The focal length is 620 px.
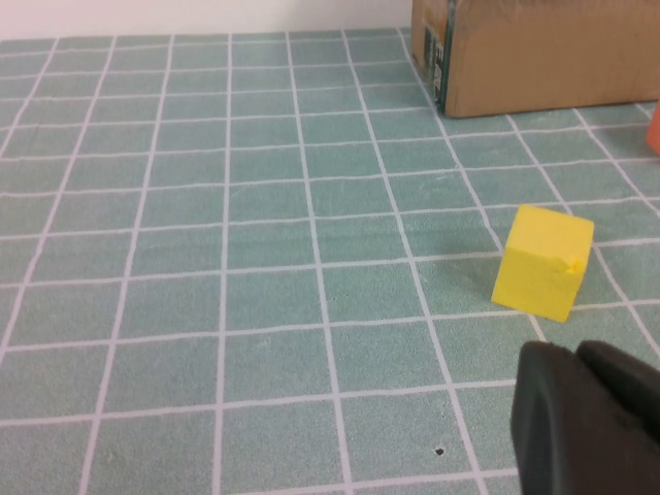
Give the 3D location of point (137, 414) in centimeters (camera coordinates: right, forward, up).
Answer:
(-7.8, 25.8, -6.5)

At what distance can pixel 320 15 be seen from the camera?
1.781ft

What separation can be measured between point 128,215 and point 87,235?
2.6 cm

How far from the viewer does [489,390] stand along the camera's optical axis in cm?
26.4

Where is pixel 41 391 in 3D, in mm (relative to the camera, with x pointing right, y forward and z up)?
(-121, 268, -58)

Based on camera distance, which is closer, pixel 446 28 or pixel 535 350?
pixel 535 350

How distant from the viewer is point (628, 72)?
1.396 ft

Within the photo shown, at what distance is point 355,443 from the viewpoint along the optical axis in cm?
24.6

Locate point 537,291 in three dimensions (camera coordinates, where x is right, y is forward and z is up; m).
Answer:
(0.097, 0.286, -0.016)

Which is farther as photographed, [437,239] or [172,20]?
[172,20]

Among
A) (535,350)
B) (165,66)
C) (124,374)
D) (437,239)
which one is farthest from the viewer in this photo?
(165,66)

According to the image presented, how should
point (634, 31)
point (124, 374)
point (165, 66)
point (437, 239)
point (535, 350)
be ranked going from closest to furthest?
point (535, 350) → point (124, 374) → point (437, 239) → point (634, 31) → point (165, 66)

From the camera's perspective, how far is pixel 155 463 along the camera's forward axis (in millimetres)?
242

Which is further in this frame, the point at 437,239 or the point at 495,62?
the point at 495,62

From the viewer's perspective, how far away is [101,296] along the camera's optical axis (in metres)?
0.310

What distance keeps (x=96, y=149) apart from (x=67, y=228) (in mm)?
83

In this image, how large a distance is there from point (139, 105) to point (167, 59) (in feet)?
0.250

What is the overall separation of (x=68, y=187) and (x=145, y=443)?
0.640ft

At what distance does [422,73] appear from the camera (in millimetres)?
484

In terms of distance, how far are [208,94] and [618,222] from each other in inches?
11.59

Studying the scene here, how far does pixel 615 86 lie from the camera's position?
432 millimetres

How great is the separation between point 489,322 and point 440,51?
8.49 inches

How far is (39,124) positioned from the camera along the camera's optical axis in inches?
17.19
